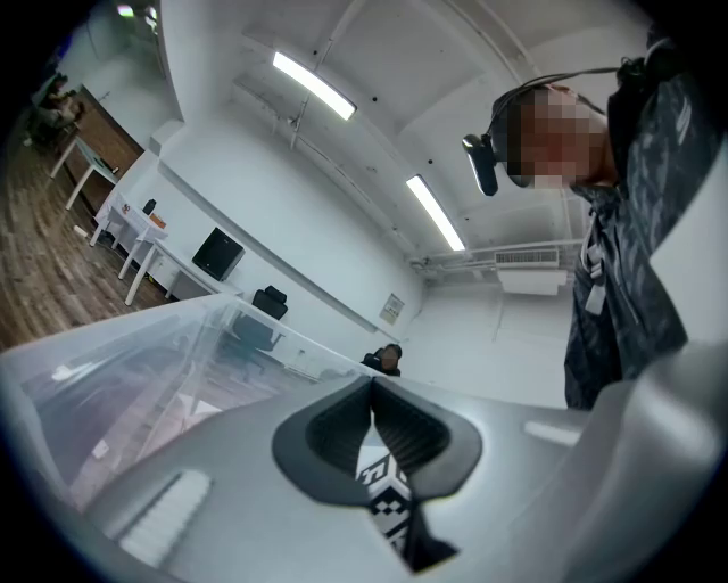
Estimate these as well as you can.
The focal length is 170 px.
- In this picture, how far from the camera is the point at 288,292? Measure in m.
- ~2.499 m
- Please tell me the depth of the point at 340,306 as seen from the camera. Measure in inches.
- ~115.6 in
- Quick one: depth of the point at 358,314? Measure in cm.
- ~307.3 cm
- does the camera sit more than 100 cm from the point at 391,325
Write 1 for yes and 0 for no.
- 1
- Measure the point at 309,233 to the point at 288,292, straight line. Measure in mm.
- ~969 mm
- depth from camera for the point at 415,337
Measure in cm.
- ~335.2 cm
